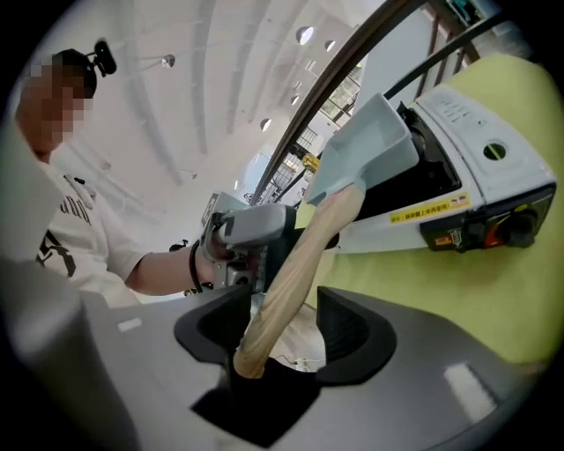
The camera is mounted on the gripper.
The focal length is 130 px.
### Between the spot at x=225, y=150 and the spot at x=202, y=181, how far is it?
(A) 9.61 m
(B) 1.55 m
(C) 5.23 m
(D) 2.84 m
(B) 1.55 m

### What distance is there between the spot at x=198, y=185 and the spot at x=202, y=175?
(A) 0.37 m
(B) 0.23 m
(A) 0.37 m

### distance from the spot at x=222, y=187 to the spot at x=190, y=210?
(A) 1.47 m
(B) 3.32 m
(C) 2.21 m
(D) 4.99 m
(A) 1.47 m

### Depth check: which is nearer the camera, the spot at x=190, y=210 or the spot at x=225, y=150?
(A) the spot at x=190, y=210
(B) the spot at x=225, y=150
(A) the spot at x=190, y=210

### Distance to the spot at x=222, y=187 exceeds distance to the spot at x=202, y=175 by how much?
(A) 0.63 m
(B) 0.16 m
(C) 0.31 m
(A) 0.63 m

